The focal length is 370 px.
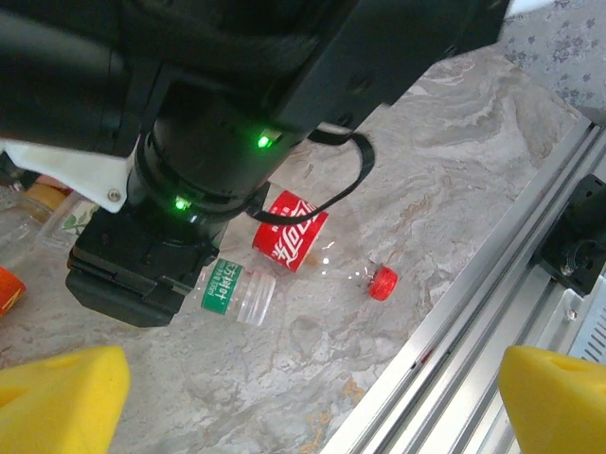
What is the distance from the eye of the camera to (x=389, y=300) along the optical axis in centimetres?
36.3

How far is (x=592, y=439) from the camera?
0.210 ft

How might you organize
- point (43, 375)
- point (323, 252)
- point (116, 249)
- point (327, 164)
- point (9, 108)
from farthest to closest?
1. point (327, 164)
2. point (323, 252)
3. point (116, 249)
4. point (9, 108)
5. point (43, 375)

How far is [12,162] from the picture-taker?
0.580 feet

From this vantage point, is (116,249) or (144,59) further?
(116,249)

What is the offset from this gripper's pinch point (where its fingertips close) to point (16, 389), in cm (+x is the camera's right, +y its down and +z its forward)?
(-5.6, -0.4, -2.3)

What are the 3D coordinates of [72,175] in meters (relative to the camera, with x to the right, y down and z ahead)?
(-0.114, -0.025, 0.179)

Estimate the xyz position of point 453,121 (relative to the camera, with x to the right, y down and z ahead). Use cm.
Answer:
(20.5, -14.9, 52.1)

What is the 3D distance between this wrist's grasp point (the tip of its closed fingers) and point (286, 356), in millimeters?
236

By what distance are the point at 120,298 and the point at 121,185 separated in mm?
62

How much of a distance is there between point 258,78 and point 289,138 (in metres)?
0.032

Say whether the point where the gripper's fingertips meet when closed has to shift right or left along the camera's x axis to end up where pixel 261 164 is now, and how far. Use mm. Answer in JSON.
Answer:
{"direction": "left", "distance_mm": 19}

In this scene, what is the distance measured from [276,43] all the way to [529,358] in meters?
0.096

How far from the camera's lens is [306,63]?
0.095 metres

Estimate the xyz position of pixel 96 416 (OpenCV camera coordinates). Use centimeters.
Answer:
(-4.7, 4.2, 8.2)

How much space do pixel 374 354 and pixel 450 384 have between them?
7.6cm

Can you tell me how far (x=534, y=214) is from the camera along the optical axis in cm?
47.1

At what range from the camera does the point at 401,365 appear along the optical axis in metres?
0.335

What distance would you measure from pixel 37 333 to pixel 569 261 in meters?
0.528

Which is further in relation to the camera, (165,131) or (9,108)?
(165,131)

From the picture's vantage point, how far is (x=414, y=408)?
31.9cm

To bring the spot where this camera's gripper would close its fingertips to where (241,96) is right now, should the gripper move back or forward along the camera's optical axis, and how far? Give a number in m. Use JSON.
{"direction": "forward", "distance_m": 0.024}

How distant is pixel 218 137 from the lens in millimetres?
131

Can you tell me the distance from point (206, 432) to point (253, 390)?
4.5 centimetres

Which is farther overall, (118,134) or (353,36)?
(118,134)

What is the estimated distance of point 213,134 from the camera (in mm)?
131

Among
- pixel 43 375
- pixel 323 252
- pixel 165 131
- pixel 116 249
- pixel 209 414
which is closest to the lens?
pixel 43 375
